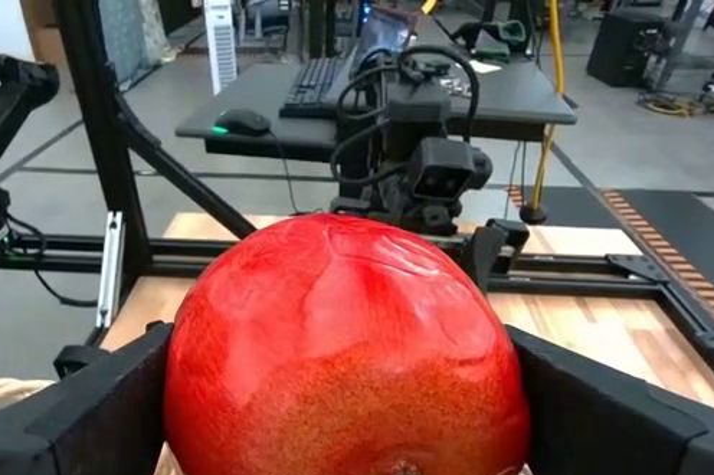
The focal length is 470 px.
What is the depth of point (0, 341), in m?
1.762
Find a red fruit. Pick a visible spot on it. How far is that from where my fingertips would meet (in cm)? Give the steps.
Where the fingertips would meet: pixel (341, 341), depth ≈ 10.9 cm
Red fruit: pixel (346, 405), depth ≈ 7.3 cm
Forward = object depth - fingertip depth = 7.3 - 10.9 = -3.6 cm
Right of the fingertips ≈ -0.3 cm
Down from the fingertips ≈ 0.4 cm
Distance = √(forward² + right² + down²) = √((-3.6)² + (-0.3)² + 0.4²) = 3.6 cm
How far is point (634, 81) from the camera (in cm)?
410.7
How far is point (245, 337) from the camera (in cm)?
7.9
